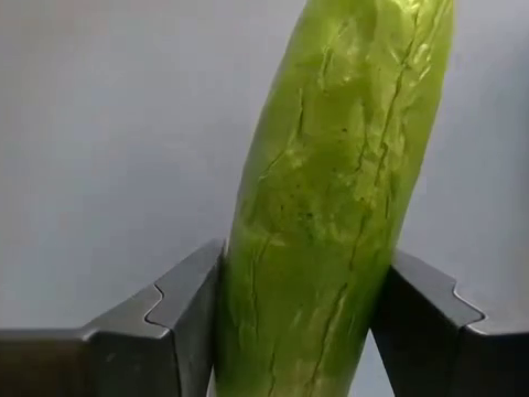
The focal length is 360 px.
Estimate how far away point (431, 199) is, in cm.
15.2
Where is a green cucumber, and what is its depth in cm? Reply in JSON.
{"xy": [347, 120], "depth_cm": 7.0}
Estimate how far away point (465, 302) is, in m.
0.066
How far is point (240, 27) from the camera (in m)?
0.156
